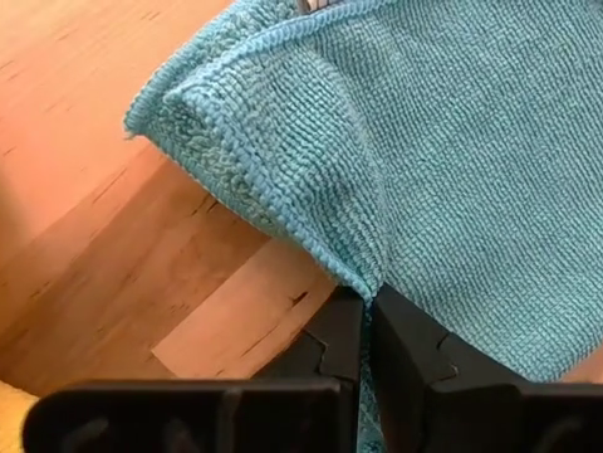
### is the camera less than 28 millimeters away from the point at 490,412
no

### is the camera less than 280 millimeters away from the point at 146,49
yes

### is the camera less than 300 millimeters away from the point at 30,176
yes

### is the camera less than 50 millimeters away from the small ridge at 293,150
no

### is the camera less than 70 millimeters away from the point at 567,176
no

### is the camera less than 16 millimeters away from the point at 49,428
no

